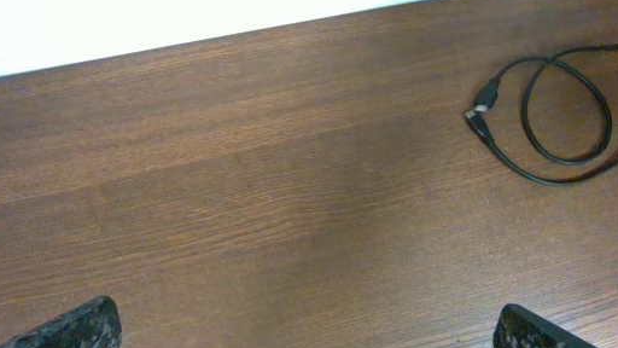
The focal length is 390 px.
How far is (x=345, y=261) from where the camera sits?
0.408 metres

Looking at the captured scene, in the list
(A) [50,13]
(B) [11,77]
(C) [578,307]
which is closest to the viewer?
(A) [50,13]

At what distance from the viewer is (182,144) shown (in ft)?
1.424

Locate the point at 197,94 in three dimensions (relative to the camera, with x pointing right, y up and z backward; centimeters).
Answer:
(-12.7, 9.0, -45.2)

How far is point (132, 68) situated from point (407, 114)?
1.061 feet

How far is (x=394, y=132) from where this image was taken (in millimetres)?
452

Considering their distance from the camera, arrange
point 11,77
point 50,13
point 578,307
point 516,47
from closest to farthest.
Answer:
point 50,13, point 578,307, point 11,77, point 516,47

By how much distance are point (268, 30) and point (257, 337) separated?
34.9 cm

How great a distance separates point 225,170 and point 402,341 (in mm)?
255

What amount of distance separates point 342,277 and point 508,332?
0.320 metres

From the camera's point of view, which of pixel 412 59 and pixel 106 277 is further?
pixel 412 59

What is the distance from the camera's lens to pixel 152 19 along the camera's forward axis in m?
0.422

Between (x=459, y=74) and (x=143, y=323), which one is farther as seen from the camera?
(x=459, y=74)

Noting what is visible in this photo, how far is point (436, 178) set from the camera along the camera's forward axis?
1.439 feet

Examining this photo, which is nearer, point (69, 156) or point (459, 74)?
point (69, 156)

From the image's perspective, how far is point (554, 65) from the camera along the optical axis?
19.26 inches

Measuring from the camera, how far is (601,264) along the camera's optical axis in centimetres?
42.0

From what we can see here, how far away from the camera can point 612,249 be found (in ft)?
1.396

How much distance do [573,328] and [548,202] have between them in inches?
5.32

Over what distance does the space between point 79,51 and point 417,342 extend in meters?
0.477

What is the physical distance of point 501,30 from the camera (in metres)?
0.499

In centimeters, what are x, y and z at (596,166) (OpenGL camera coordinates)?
(34.0, 0.9, -45.3)

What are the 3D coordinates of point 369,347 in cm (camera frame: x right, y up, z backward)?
(6.1, -17.3, -38.4)
